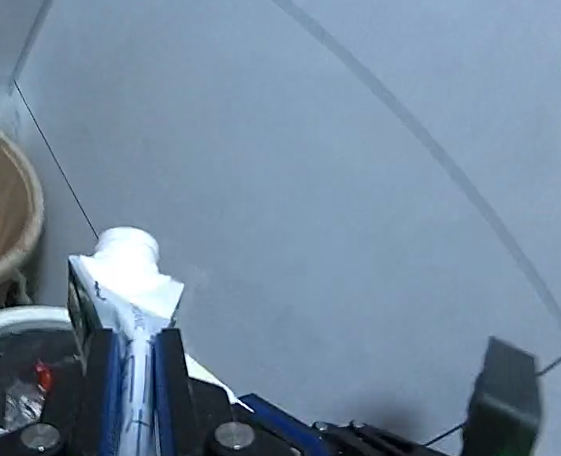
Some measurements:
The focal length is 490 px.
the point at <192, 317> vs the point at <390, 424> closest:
point at <390, 424>
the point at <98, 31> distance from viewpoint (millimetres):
454
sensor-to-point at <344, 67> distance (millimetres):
315
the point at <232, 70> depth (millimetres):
367
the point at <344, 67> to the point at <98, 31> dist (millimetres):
287
